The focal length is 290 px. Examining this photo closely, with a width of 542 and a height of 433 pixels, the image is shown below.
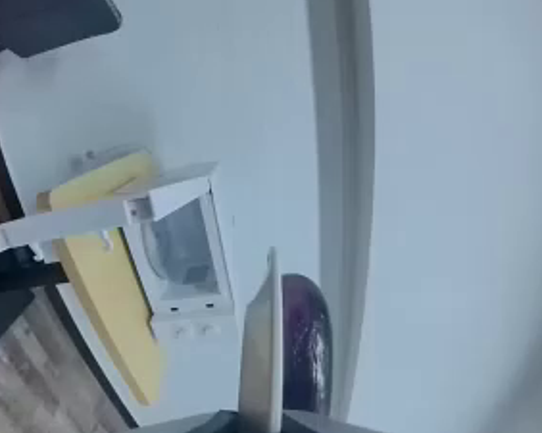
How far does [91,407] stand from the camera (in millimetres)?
1257

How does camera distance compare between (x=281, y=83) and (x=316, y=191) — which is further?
(x=316, y=191)

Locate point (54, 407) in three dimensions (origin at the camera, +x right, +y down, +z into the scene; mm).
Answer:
(-1056, 883, 993)

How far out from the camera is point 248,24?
36.50 inches

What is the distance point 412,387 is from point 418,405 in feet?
0.746

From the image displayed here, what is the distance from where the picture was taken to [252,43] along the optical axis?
3.112 feet

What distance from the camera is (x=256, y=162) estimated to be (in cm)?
108.4

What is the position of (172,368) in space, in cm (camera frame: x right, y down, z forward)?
(-54.8, 82.7, 139.5)

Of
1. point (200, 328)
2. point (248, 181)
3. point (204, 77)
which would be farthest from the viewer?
point (248, 181)

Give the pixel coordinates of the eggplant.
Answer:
(302, 341)

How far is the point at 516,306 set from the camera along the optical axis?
1.233 m

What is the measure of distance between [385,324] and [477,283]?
474 millimetres

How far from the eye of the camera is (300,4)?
91.6 cm

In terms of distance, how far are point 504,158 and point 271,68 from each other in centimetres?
91.7

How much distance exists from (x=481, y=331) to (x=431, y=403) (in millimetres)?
605

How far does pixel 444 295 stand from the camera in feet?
3.817

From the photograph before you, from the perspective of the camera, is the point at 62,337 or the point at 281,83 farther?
the point at 62,337

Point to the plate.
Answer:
[254,372]

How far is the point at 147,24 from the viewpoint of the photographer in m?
0.892
